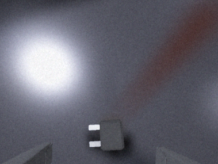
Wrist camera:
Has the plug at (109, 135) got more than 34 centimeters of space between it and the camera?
nope
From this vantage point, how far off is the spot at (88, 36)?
28.0 centimeters from the camera.
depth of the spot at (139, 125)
24.3 centimeters, roughly.
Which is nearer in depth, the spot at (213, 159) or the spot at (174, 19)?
I'd say the spot at (213, 159).
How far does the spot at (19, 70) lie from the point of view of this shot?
The spot at (19, 70) sits about 26.5 centimeters away.
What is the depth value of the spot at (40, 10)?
It's 29.4 centimeters away.
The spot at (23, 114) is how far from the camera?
About 24.7 centimeters.
